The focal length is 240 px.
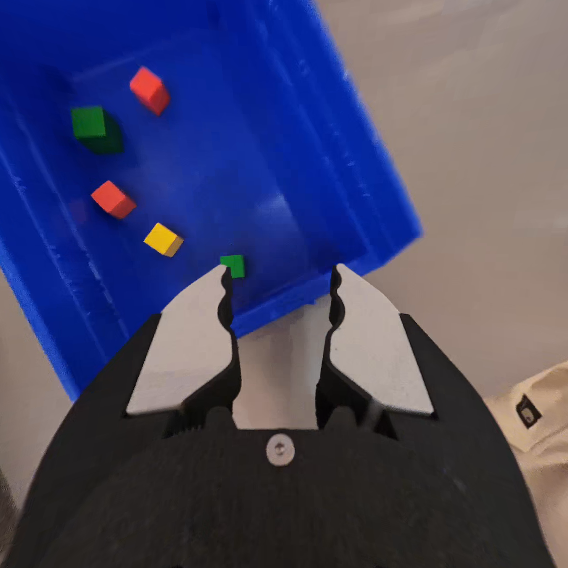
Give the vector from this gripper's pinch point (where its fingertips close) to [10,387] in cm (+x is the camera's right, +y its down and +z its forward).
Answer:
(-24.5, 10.3, 7.1)

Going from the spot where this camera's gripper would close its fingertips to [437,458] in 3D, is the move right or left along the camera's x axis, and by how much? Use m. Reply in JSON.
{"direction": "right", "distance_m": 0.034}

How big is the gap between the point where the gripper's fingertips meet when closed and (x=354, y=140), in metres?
0.096

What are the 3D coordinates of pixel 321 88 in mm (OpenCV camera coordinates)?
(25, -131, 160)

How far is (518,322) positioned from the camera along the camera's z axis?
10.02 inches

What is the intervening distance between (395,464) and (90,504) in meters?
0.056

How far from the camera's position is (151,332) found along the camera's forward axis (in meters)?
0.082

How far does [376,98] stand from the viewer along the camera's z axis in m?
0.248

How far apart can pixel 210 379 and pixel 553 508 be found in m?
0.488

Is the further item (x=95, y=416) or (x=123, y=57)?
(x=123, y=57)

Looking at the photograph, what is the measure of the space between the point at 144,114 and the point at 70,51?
0.068m

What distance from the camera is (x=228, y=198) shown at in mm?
231

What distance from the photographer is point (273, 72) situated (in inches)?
7.94

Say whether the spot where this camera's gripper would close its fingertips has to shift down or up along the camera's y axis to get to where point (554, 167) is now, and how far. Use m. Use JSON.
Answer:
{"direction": "up", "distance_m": 0.118}

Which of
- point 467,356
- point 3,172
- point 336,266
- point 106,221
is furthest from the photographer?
point 467,356

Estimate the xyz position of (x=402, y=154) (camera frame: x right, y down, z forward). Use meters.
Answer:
(0.124, -0.135, 0.248)

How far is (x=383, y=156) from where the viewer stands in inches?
5.52

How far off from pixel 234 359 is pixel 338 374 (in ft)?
0.102

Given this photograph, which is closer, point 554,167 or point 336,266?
point 336,266

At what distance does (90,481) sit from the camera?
0.156ft

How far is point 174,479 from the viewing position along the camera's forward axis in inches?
1.76

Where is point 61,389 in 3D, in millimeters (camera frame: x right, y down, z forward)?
(-203, 96, 218)

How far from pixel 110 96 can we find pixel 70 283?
7.63 inches

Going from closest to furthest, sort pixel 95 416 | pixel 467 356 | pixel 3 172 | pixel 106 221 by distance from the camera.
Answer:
1. pixel 95 416
2. pixel 3 172
3. pixel 106 221
4. pixel 467 356

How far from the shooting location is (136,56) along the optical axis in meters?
0.227

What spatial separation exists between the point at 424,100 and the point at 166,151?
27.0cm
